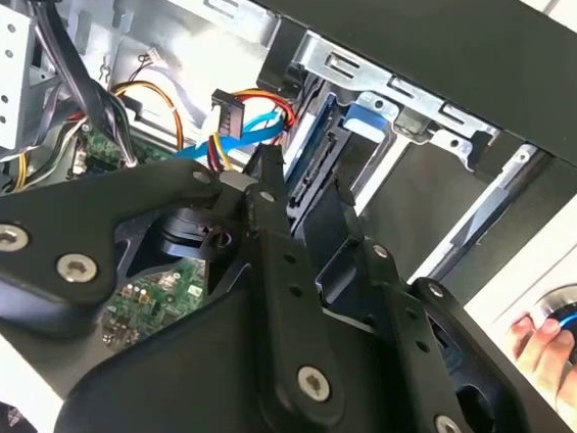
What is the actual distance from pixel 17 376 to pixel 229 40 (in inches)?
11.20

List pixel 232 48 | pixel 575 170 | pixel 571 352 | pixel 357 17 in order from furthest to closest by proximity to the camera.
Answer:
pixel 571 352
pixel 232 48
pixel 575 170
pixel 357 17

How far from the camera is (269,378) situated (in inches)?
2.47

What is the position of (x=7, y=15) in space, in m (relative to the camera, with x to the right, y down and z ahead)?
(-0.107, -0.077, 0.147)

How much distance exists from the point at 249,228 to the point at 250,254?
1.2 centimetres

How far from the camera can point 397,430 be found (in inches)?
2.77

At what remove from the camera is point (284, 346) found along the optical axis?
67mm

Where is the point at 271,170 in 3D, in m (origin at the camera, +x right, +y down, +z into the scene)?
(-0.006, -0.016, 0.139)

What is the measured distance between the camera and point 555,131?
0.481 ft

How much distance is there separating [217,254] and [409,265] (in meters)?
0.168

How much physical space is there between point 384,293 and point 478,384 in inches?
1.18

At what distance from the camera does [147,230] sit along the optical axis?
0.325 feet

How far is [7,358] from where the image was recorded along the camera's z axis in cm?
6.0

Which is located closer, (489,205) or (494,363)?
(494,363)

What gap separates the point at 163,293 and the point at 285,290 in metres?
0.362

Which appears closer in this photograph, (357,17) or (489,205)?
(357,17)

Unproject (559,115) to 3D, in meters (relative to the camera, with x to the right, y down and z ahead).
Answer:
(0.095, -0.035, 0.144)

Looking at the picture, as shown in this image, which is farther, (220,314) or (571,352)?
(571,352)

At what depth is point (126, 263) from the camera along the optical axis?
3.64 inches

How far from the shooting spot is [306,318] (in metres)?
0.076

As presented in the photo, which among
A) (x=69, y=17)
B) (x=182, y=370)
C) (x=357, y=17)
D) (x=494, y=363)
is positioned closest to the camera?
(x=182, y=370)

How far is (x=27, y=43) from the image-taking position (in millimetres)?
153
